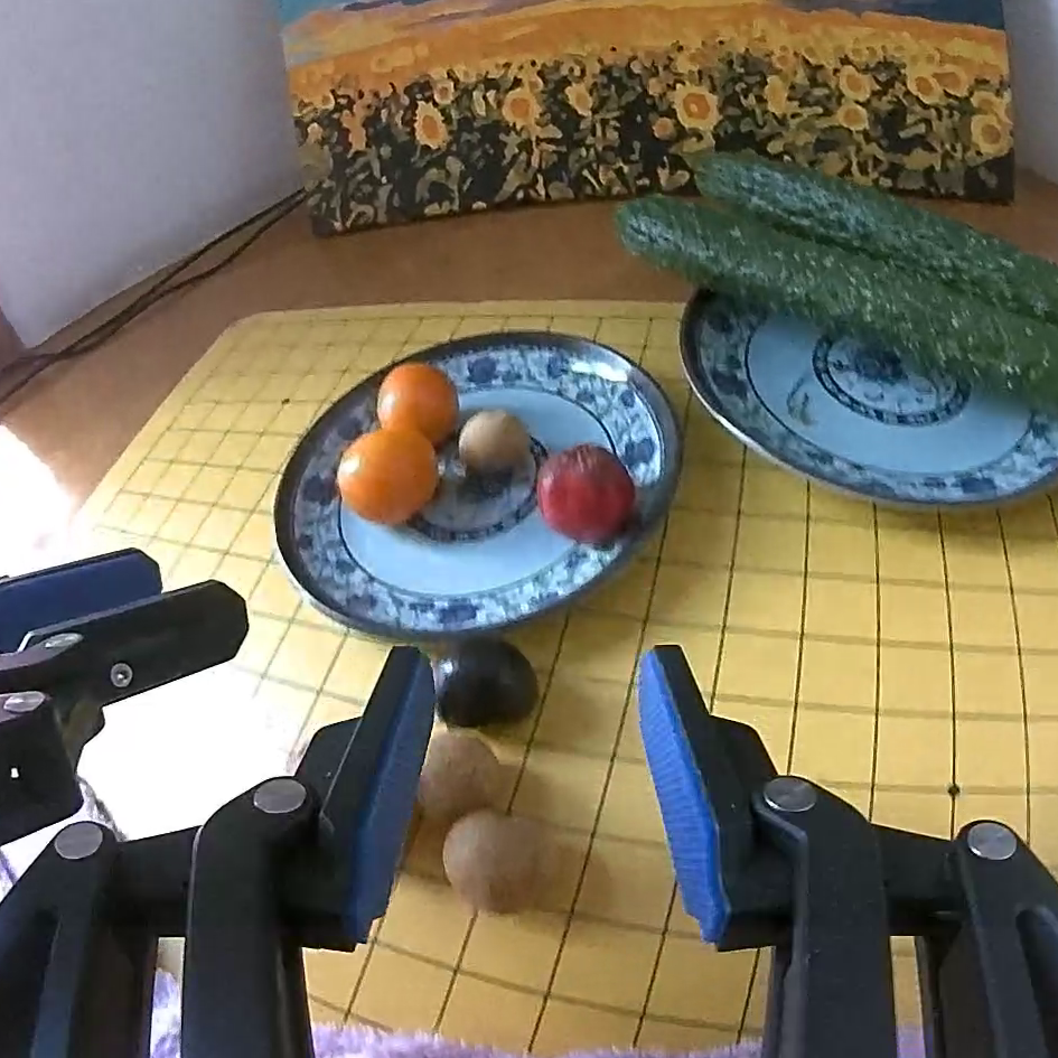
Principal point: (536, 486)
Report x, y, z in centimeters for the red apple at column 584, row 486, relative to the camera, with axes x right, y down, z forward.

(1.3, 0.0, 20.2)

